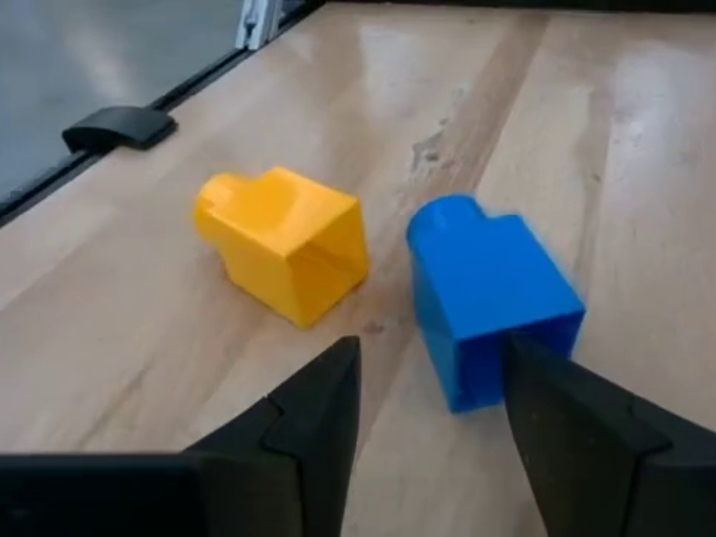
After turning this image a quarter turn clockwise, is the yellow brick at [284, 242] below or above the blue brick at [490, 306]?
above

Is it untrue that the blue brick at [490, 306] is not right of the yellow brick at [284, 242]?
yes

